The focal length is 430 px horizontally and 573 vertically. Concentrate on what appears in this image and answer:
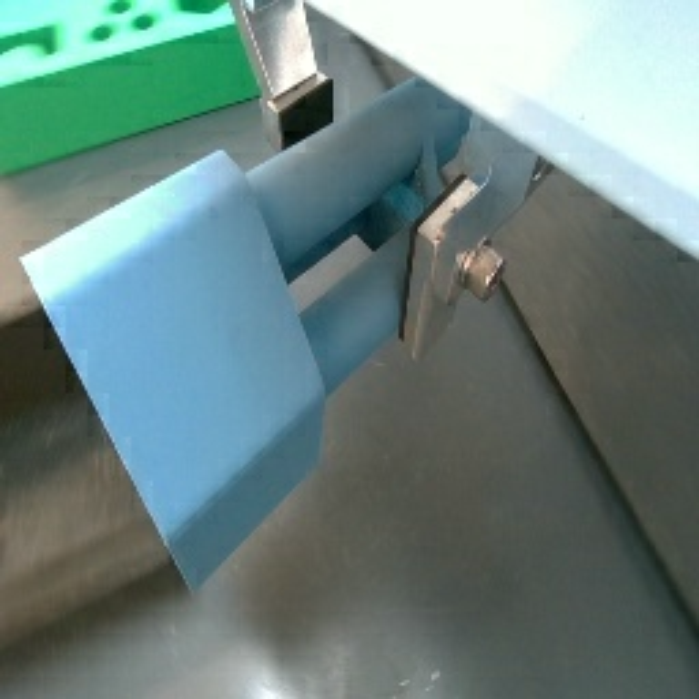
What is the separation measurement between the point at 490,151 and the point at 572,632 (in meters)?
0.168

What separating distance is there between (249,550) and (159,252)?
0.504 ft

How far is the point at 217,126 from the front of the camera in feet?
1.152

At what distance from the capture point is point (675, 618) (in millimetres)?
188

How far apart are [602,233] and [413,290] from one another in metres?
0.164

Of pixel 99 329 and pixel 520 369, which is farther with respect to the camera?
pixel 520 369

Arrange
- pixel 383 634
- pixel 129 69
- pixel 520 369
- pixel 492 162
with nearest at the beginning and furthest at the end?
pixel 492 162
pixel 383 634
pixel 520 369
pixel 129 69

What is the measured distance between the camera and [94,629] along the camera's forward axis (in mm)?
191

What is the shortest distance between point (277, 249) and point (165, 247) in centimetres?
2.8

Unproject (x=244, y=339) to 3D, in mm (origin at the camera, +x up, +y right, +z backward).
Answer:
(1, -20, -86)

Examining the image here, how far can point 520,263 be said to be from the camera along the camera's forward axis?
25.7 cm

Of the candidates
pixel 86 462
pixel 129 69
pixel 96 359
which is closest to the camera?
pixel 96 359

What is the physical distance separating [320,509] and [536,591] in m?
0.104

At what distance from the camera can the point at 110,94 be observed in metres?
0.324

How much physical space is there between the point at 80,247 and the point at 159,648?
0.163 meters

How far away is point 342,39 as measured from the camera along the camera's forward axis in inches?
16.04

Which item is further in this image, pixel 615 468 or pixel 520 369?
pixel 520 369

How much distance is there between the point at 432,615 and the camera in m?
0.191

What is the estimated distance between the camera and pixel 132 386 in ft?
0.249

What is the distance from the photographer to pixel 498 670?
0.181 m

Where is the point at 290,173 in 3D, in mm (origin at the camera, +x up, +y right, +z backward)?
(32, -12, -103)

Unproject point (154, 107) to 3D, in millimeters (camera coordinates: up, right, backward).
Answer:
(146, -151, -341)

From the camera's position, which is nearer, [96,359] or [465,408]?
[96,359]
